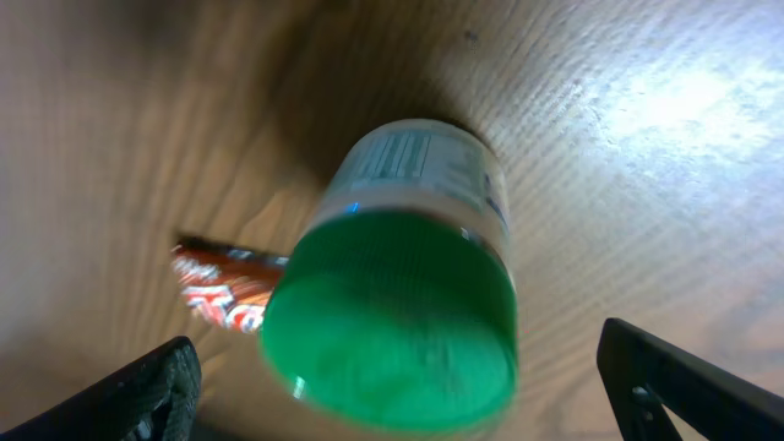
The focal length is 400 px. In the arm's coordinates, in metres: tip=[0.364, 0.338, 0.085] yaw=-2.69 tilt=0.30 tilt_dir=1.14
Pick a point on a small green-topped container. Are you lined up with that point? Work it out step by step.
Small green-topped container: pixel (387, 328)
Spot straight below the gripper: (391, 352)
Gap right in the picture ≈ -0.001 m
Gap up in the picture ≈ 0.008 m
Picture right, in the arm's axes = (cos(yaw), sin(yaw)) = (cos(-2.69), sin(-2.69)) = (-0.900, -0.436)
Picture up, in the arm's axes = (-sin(yaw), cos(yaw)) = (0.436, -0.900)
Move = gap right * picture right + gap up * picture up = -0.001 * (-0.900, -0.436) + 0.008 * (0.436, -0.900) = (0.004, -0.007) m
Goal = tip + move = (0.364, 0.338) + (0.004, -0.007) = (0.368, 0.331) m
Distance to move = sqrt(0.004^2 + (-0.007)^2) = 0.008 m
Lined up (within 0.02 m)? 0.008 < 0.02, so yes
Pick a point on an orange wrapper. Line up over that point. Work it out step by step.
Orange wrapper: pixel (229, 275)
Spot straight below the gripper: (391, 352)
Gap right in the picture ≈ -0.100 m
Gap up in the picture ≈ -0.056 m (measured in the arm's xy plane; from this camera angle, the point appears above the landing spot)
Picture right, in the arm's axes = (cos(yaw), sin(yaw)) = (cos(-2.69), sin(-2.69)) = (-0.900, -0.436)
Picture up, in the arm's axes = (-sin(yaw), cos(yaw)) = (0.436, -0.900)
Move = gap right * picture right + gap up * picture up = -0.100 * (-0.900, -0.436) + (-0.056) * (0.436, -0.900) = (0.066, 0.094) m
Goal = tip + move = (0.364, 0.338) + (0.066, 0.094) = (0.430, 0.432) m
Distance to move = sqrt(0.066^2 + 0.094^2) = 0.115 m
Lined up before the move (within 0.02 m)? 0.115 >= 0.02, so no
